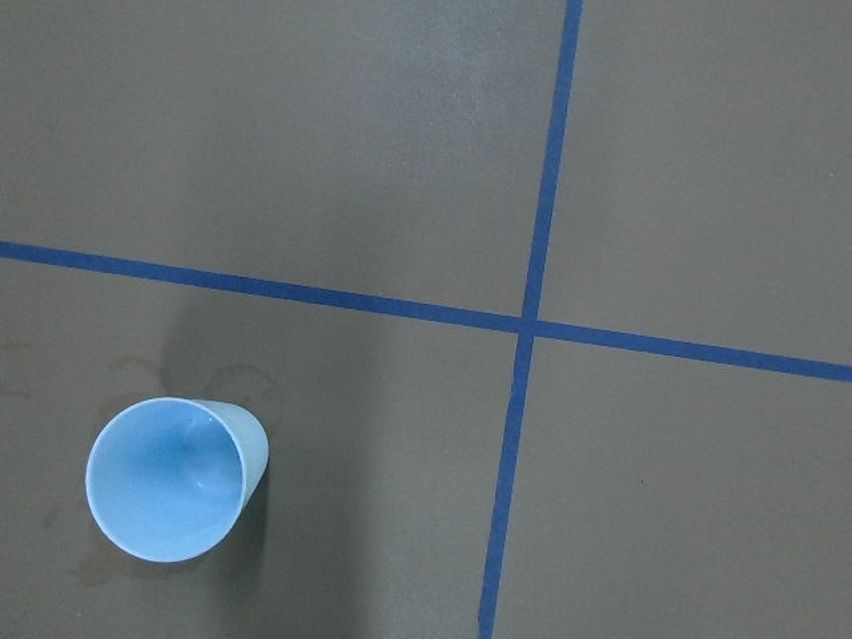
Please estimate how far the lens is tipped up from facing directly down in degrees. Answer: Around 2°
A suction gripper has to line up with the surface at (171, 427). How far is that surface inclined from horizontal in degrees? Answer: Around 78°
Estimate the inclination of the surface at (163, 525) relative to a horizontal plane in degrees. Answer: Around 87°
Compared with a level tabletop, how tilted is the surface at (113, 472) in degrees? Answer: Around 80°
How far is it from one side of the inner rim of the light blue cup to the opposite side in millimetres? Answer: Around 71 millimeters
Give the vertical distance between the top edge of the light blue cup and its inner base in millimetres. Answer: Around 80 millimeters
